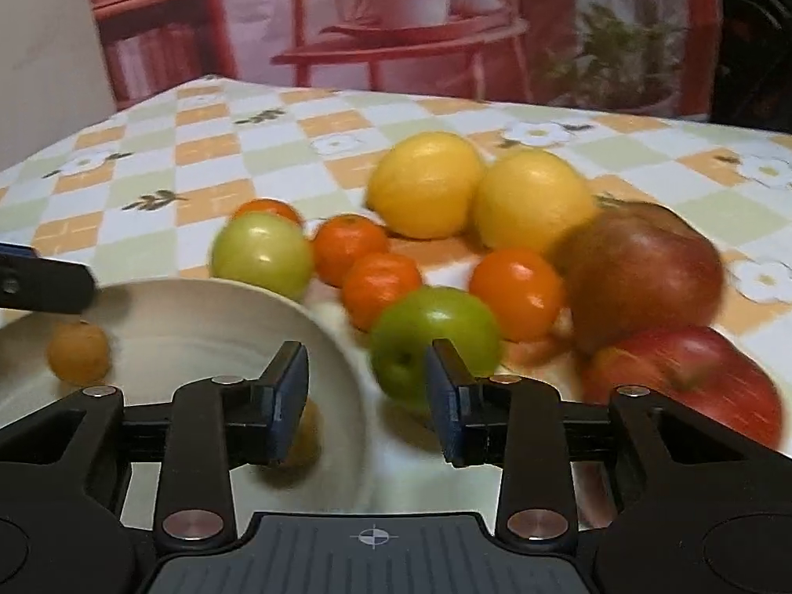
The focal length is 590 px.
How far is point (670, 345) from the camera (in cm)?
14.0
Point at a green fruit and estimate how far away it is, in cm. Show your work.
Position in the image: (430, 313)
Endpoints: (374, 375), (490, 311)
Size in pixels = √((490 − 374)² + (375 − 311)²) = 132 px
Physical size ≈ 4.5 cm
Depth = focal length × physical size / size in pixels = 590 × 4.5 / 132 = 20.1 cm
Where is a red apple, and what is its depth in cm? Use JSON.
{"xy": [692, 367], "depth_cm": 13.2}
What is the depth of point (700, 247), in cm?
18.4
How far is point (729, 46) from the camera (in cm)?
114.4
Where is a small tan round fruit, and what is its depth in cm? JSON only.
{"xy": [78, 353], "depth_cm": 21.8}
